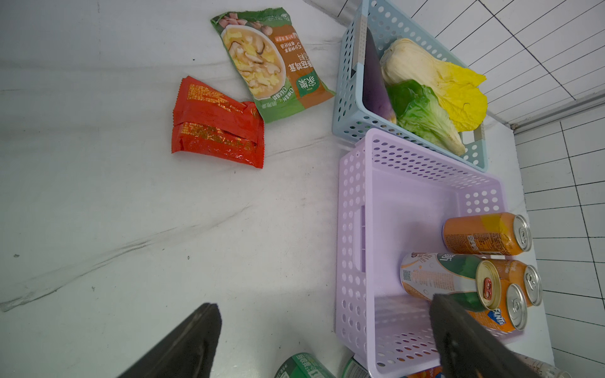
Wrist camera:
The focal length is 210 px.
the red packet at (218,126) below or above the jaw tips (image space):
Above
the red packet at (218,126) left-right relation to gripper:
Left
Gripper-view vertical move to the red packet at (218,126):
Up
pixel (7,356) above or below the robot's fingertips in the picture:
Below
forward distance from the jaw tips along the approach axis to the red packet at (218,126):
17.7 centimetres
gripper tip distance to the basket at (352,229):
17.9 centimetres
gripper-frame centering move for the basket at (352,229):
Right: 5.3 centimetres and down: 7.4 centimetres
